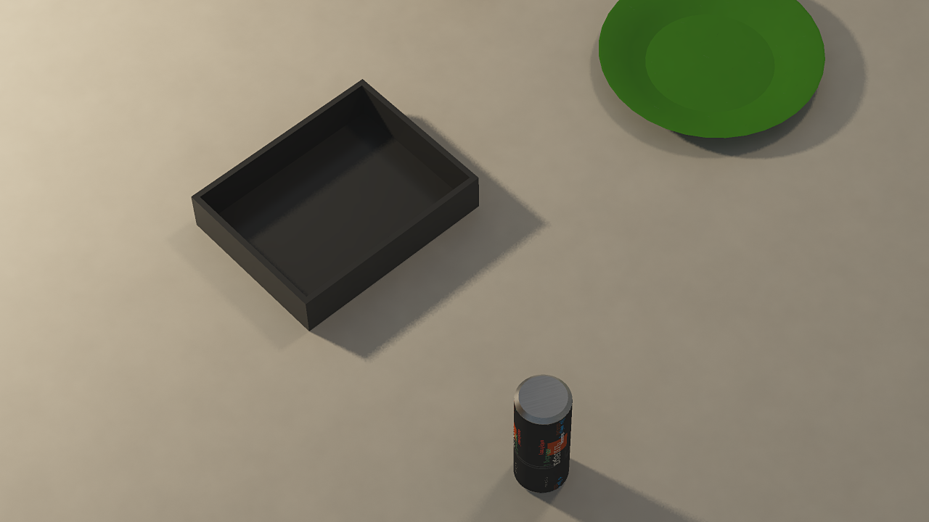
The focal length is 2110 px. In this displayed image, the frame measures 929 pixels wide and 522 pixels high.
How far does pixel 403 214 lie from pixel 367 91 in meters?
0.143

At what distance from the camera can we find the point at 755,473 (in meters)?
2.014

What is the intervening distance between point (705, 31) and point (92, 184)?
690mm

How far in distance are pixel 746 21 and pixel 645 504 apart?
0.623m

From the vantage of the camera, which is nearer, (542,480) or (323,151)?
(542,480)

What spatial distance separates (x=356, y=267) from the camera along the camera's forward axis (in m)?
2.105

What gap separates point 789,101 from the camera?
2.260 m

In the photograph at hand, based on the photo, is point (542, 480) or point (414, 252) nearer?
point (542, 480)

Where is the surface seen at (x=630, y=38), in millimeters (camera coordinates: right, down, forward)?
(183, -245, 2324)

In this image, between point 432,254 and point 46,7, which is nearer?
point 432,254

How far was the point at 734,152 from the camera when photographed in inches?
88.30

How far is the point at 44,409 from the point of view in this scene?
206.8cm

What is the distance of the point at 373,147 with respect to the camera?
7.382ft

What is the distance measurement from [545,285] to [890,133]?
1.381ft

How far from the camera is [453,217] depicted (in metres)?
2.182

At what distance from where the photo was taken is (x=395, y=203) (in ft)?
7.238

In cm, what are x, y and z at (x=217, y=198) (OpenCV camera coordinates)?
(-25.5, -6.5, 218.2)
